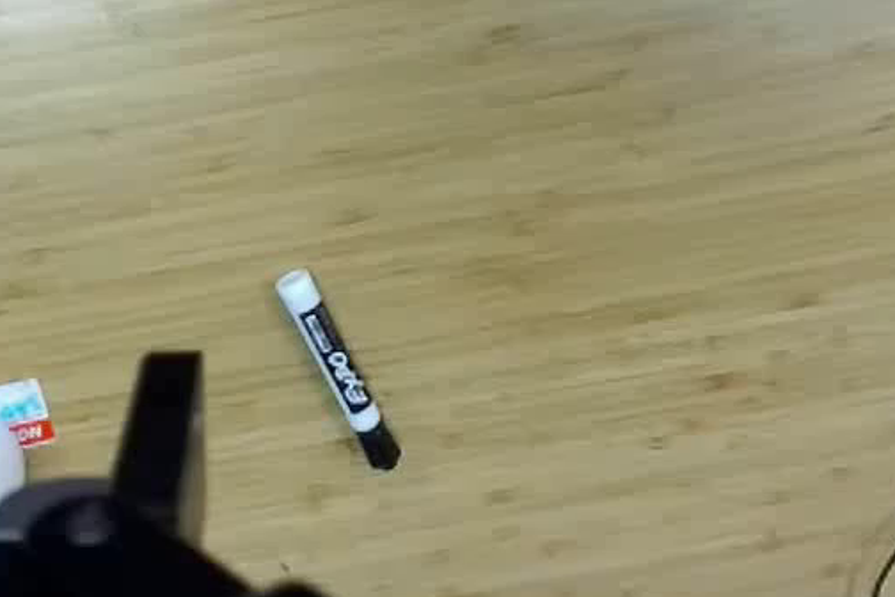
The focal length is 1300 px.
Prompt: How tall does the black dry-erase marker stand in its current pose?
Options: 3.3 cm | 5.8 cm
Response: 3.3 cm

